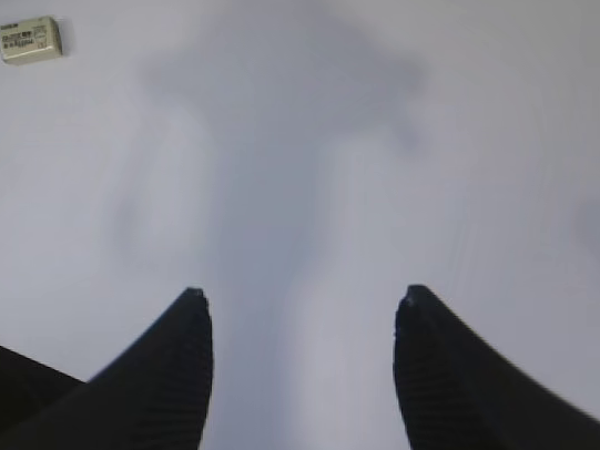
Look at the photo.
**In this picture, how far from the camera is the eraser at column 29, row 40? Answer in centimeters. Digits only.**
32.2

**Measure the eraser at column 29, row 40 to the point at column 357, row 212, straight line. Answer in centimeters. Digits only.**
22.2

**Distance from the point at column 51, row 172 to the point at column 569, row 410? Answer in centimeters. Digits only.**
32.9

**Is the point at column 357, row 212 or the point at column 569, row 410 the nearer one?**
point at column 569, row 410

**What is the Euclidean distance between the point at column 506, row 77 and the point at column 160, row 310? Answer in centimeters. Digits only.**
25.6

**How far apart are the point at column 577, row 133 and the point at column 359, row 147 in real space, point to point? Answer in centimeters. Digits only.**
13.2

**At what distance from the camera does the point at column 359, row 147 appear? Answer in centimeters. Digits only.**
33.2

